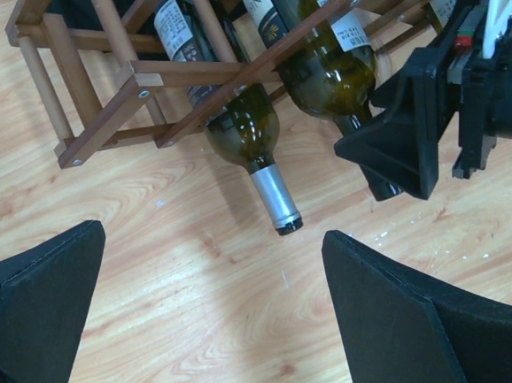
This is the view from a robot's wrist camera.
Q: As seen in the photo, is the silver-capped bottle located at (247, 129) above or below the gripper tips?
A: above
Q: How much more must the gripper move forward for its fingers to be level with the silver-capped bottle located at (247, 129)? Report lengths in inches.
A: 8in
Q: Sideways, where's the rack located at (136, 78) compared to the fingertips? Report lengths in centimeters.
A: 5cm to the left
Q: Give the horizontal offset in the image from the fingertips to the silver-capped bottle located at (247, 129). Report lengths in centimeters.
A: 3cm to the right
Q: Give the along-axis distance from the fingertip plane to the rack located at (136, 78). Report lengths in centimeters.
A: 11cm
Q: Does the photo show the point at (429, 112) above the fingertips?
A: yes
